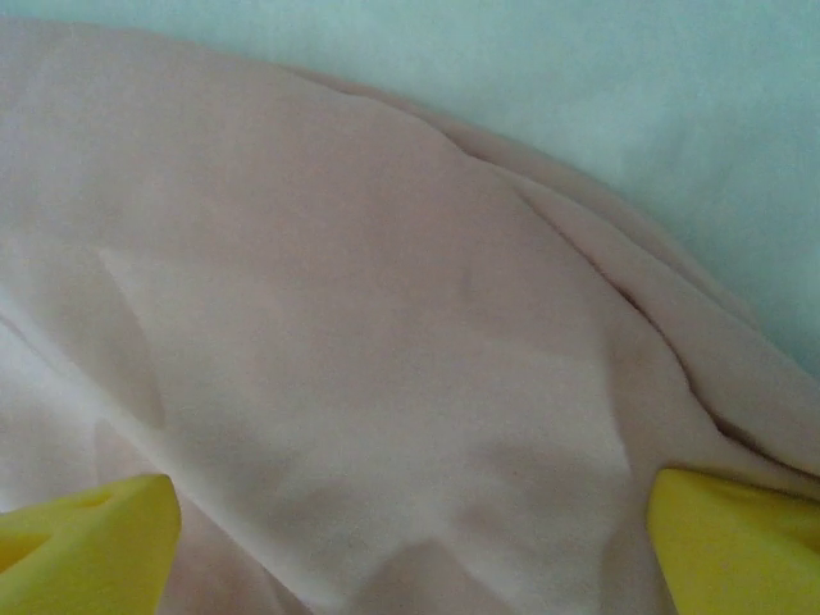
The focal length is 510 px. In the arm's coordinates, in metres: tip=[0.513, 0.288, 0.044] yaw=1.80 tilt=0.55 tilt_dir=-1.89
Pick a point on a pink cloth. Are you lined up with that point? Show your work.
Pink cloth: at (411, 361)
Spot straight below the gripper: (434, 475)
Gap right in the picture ≈ -0.005 m
Gap up in the picture ≈ 0.023 m
Picture right, in the arm's axes = (cos(yaw), sin(yaw)) = (cos(1.80), sin(1.80)) = (-0.227, 0.974)
Picture up, in the arm's axes = (-sin(yaw), cos(yaw)) = (-0.974, -0.227)
Move = gap right · picture right + gap up · picture up = -0.005 · (-0.227, 0.974) + 0.023 · (-0.974, -0.227) = (-0.021, -0.010) m
Goal = tip + move = (0.513, 0.288) + (-0.021, -0.010) = (0.492, 0.278) m
Length of the move = √((-0.021)² + (-0.010)²) = 0.023 m
Lined up (within 0.02 m)? 0.023 ≥ 0.02, so no
